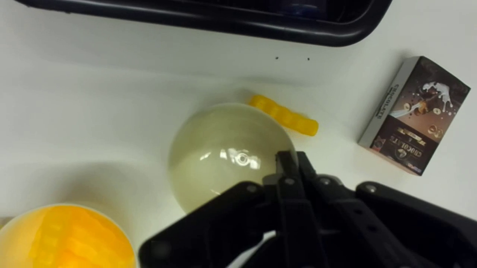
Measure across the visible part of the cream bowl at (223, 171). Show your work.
Real size ≈ 8.0 cm
Edges: (167, 170), (284, 129)
Size in pixels = √((284 − 167)² + (170 − 129)²) = 124 px
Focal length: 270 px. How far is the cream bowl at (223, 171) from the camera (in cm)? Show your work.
Distance = focal length × real size ÷ size in pixels = 270 × 8.0 ÷ 124 = 17.4 cm
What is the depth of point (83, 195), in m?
0.19
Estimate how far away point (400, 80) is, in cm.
20.0
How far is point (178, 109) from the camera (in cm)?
19.1
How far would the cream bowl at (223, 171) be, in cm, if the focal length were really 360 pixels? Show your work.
Distance = focal length × real size ÷ size in pixels = 360 × 8.0 ÷ 124 = 23.2 cm
